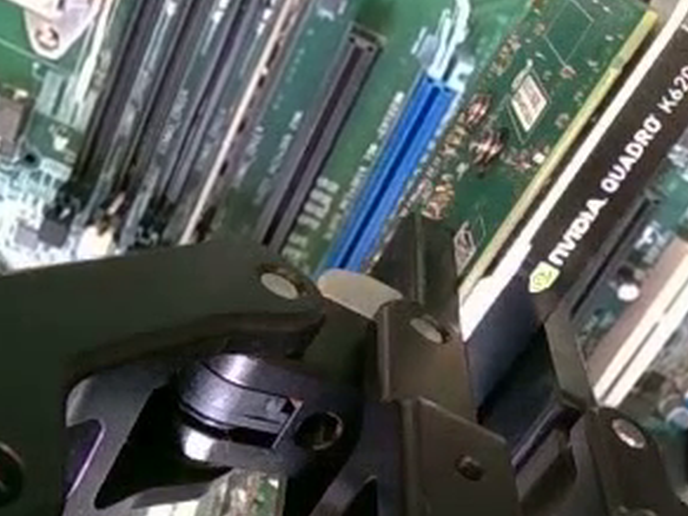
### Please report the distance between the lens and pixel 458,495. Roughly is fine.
about 8 centimeters

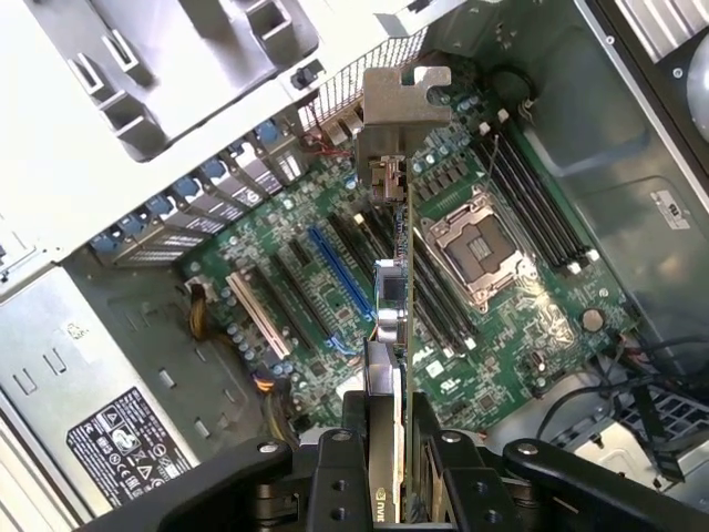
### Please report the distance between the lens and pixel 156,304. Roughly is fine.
about 32 centimeters

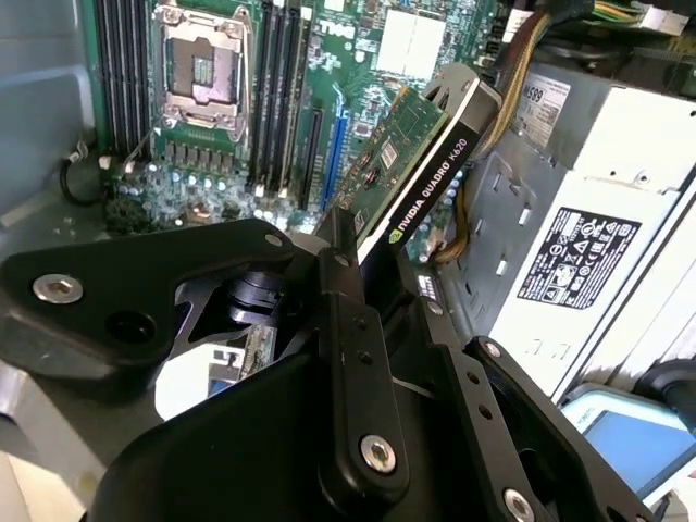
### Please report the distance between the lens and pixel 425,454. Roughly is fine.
about 7 centimeters

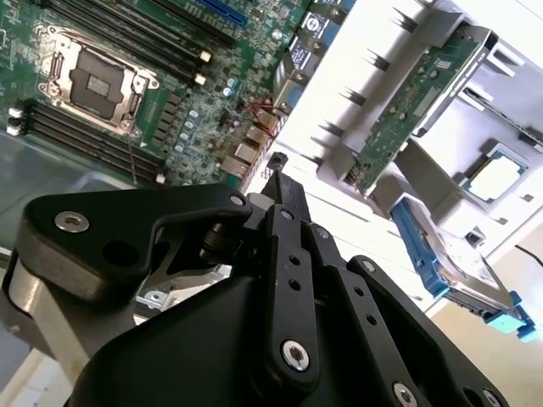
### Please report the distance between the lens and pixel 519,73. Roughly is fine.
about 33 centimeters

